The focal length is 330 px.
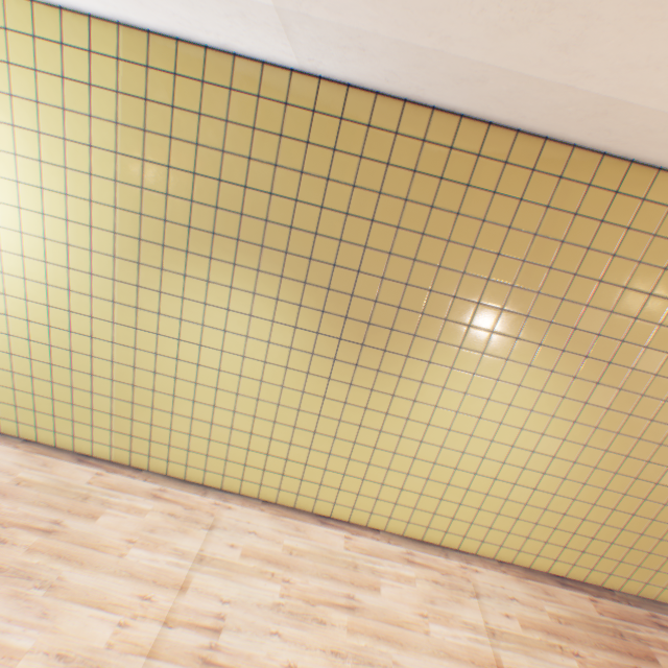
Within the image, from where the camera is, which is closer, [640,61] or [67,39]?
[640,61]

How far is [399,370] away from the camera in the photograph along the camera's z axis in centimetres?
341

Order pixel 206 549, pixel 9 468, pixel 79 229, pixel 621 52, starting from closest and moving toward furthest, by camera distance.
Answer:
pixel 621 52 < pixel 79 229 < pixel 206 549 < pixel 9 468

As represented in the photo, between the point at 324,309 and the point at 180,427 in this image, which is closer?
the point at 324,309

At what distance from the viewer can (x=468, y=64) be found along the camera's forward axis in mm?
1879

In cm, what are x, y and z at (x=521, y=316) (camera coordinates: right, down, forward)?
(176, -16, 313)

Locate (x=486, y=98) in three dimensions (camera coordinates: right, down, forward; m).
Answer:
(1.03, -1.58, 2.25)

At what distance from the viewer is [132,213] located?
122 inches

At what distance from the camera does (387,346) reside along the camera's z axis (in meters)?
3.34

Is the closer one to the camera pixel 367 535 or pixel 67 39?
pixel 67 39

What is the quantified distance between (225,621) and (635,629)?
448 centimetres

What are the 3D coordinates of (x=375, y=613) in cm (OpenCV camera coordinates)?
(40, 272, 325)

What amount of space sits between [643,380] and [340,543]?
358 centimetres

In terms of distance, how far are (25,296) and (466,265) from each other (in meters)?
4.42

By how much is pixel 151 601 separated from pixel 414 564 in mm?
2697

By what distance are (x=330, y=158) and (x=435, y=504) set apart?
12.7 ft

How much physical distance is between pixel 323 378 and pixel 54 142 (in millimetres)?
3236

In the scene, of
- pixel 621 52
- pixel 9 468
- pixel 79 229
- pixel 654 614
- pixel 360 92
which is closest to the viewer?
pixel 621 52

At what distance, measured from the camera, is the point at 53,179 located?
3049 millimetres

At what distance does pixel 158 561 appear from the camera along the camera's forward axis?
10.5 ft

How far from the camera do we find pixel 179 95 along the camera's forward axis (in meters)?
2.75

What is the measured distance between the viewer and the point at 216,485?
4117 millimetres

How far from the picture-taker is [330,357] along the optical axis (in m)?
3.43
